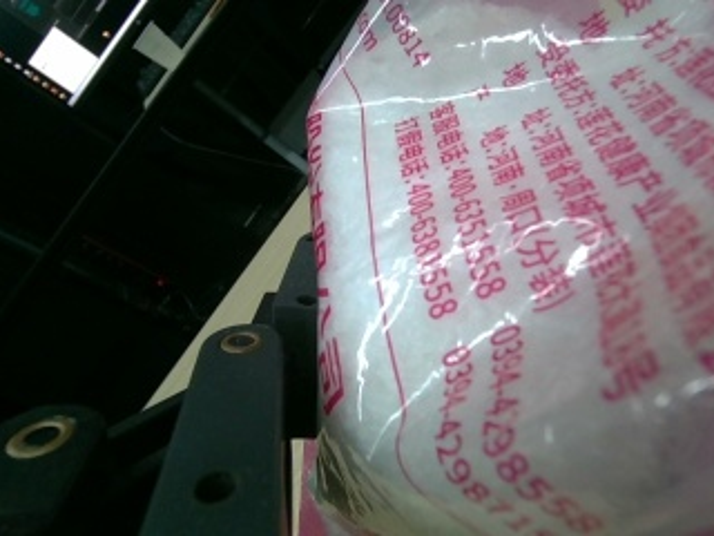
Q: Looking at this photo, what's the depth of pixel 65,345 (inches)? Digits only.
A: 56.8
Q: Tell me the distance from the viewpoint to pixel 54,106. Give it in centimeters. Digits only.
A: 169.7
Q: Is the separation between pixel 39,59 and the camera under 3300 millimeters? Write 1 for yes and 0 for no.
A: 1
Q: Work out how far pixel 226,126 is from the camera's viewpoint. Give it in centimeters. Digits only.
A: 156.6
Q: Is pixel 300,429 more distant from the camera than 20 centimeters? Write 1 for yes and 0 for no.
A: 0
